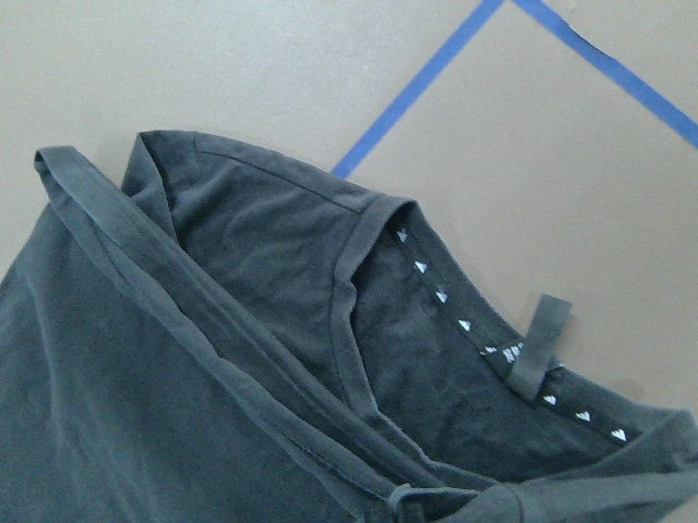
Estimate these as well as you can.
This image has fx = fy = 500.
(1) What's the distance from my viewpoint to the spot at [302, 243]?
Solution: 31 cm
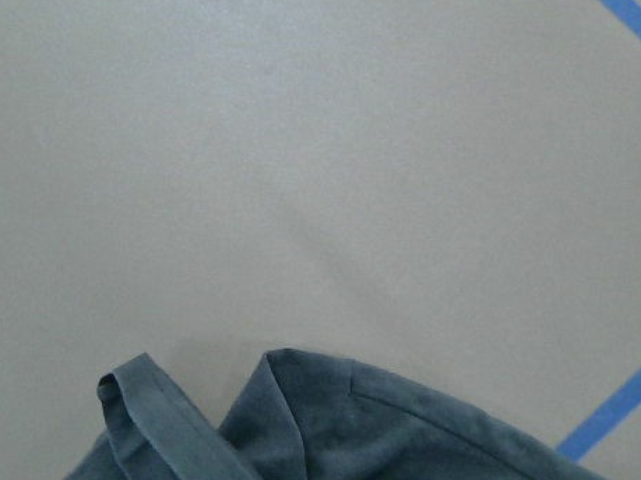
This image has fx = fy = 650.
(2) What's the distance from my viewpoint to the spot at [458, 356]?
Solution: 27 cm
